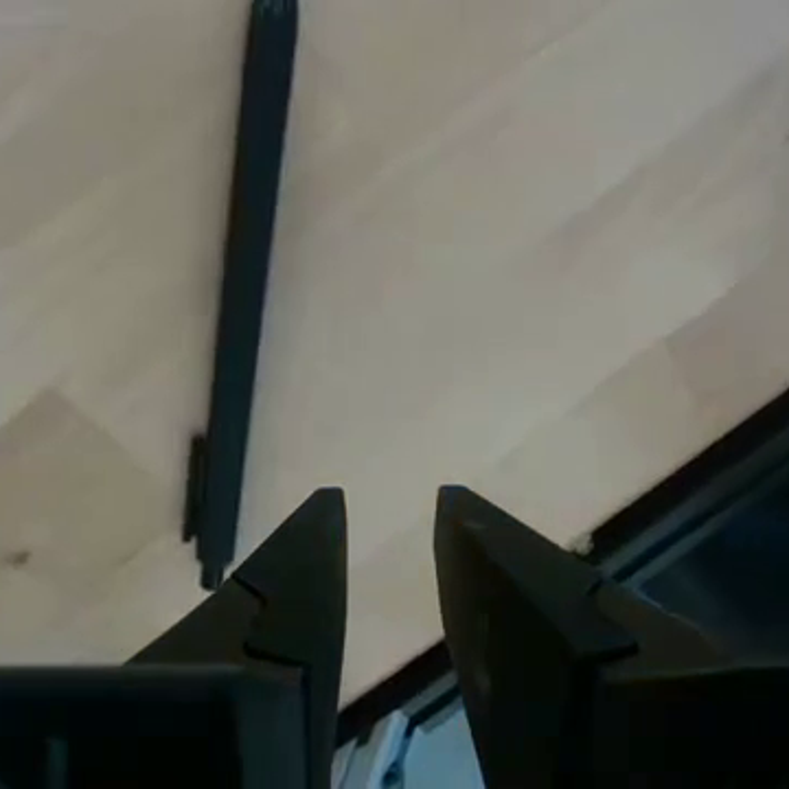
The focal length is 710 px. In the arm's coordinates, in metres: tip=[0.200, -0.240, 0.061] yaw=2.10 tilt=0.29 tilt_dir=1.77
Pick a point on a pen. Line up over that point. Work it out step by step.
Pen: pixel (239, 286)
Where the gripper would land: (279, 356)
Gap right in the picture ≈ -0.009 m
Gap up in the picture ≈ 0.019 m
Picture right, in the arm's axes = (cos(yaw), sin(yaw)) = (cos(2.10), sin(2.10)) = (-0.505, 0.863)
Picture up, in the arm's axes = (-sin(yaw), cos(yaw)) = (-0.863, -0.505)
Move = gap right × picture right + gap up × picture up = -0.009 × (-0.505, 0.863) + 0.019 × (-0.863, -0.505) = (-0.012, -0.017) m
Goal = tip + move = (0.200, -0.240) + (-0.012, -0.017) = (0.188, -0.257) m
Length of the move = √((-0.012)² + (-0.017)²) = 0.021 m
Lined up already (within 0.02 m)? 0.021 ≥ 0.02, so no
